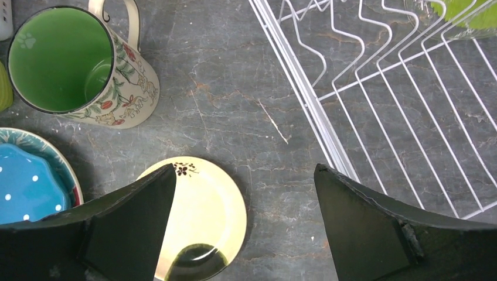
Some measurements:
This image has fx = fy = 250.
In the camera's view, would moving the gripper a little to the right bring it sideways nearer to the mug located at <83, 77>?
(a) no (b) yes
a
For someone looking through this camera's viewfinder, is the blue white-dotted plate located at <33, 192> on their right or left?
(a) left (b) right
a
